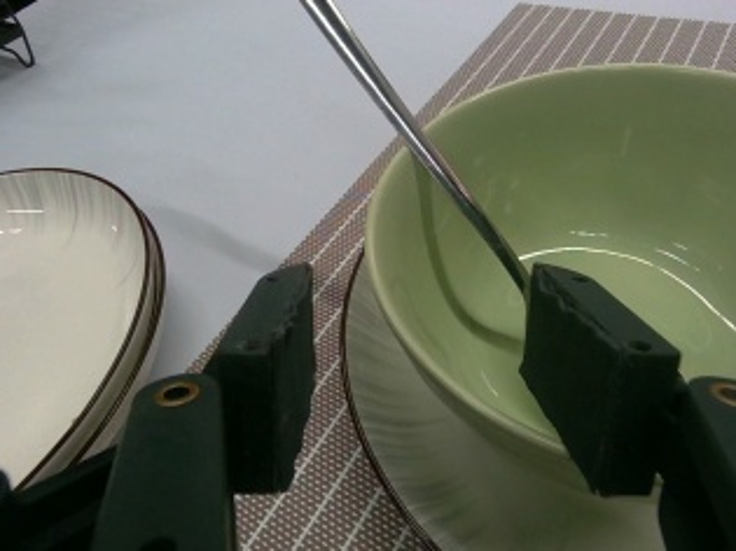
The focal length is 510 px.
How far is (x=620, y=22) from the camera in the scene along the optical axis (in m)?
0.30

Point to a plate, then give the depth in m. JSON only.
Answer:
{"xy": [445, 486], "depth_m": 0.133}

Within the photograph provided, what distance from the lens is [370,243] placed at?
0.398ft

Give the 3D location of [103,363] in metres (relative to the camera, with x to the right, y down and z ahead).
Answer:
(-0.098, 0.033, 0.189)

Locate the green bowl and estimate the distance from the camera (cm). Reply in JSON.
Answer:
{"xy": [676, 194], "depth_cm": 15.6}

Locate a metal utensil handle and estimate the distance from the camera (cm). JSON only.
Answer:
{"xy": [398, 106], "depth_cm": 14.1}

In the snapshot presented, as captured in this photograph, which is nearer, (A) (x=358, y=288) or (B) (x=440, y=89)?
(A) (x=358, y=288)

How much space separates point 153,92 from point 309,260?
0.687 ft

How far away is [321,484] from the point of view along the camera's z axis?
159 millimetres

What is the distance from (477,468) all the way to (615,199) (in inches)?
3.84

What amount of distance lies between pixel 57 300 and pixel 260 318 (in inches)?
6.90

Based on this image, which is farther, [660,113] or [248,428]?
[660,113]

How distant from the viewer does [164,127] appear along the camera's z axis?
0.31 meters

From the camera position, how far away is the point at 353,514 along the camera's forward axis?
0.15 metres

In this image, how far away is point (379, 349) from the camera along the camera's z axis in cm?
15.5

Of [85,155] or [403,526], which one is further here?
[85,155]

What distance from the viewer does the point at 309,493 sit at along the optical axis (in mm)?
157

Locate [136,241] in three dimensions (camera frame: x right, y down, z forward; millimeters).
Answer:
(-90, -13, 198)

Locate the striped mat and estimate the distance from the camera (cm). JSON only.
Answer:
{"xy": [606, 40], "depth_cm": 29.3}

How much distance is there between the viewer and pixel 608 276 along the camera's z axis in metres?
0.17

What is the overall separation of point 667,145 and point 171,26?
39.9 cm
